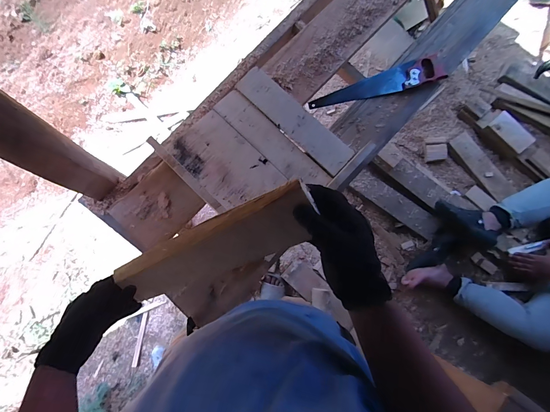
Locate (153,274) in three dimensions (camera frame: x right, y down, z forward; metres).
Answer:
(-0.205, 0.115, 0.487)

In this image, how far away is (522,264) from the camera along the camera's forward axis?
1.269 meters

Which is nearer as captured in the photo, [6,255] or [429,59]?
[429,59]

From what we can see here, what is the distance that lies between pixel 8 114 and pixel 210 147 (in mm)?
418

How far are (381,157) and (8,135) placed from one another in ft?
4.591

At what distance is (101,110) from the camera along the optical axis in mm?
2070

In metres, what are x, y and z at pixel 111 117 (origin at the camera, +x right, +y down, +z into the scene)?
(-1.181, -0.640, 2.081)

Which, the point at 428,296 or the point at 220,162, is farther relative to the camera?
the point at 428,296

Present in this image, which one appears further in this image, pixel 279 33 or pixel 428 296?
pixel 428 296

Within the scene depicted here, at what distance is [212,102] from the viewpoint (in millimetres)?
857

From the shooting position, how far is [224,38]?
92.98 inches

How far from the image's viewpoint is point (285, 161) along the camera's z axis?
80.1 cm

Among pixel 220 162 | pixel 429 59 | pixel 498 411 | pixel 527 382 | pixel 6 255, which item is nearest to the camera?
pixel 498 411

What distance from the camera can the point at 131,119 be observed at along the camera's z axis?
211.9 centimetres

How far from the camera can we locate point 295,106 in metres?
0.830

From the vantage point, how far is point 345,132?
0.841 metres

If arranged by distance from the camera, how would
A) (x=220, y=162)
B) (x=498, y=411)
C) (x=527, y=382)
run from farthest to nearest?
(x=527, y=382) > (x=220, y=162) > (x=498, y=411)

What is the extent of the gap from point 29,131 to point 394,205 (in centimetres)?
139.5

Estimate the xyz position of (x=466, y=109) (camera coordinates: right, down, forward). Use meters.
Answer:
(1.046, -0.528, 1.573)

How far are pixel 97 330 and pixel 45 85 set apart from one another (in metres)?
2.248

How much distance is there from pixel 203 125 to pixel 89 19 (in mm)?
2131

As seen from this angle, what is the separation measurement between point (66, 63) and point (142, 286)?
7.560ft

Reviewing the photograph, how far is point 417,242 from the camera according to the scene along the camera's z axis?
1418 mm
